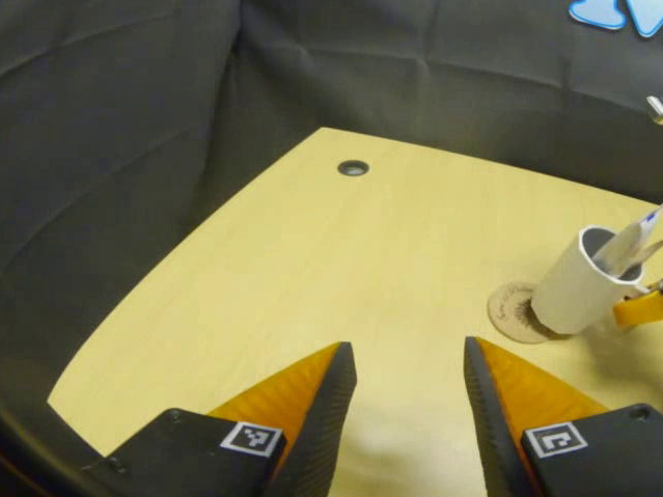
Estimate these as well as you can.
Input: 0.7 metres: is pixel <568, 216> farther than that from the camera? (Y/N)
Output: N
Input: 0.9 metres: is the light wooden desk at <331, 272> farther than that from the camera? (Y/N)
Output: N
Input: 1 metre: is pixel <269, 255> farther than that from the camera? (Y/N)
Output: N
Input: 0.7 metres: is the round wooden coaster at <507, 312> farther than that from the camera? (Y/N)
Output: N
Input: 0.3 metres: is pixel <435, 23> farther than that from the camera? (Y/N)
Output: Y
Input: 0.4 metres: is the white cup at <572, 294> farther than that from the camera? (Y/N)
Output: N
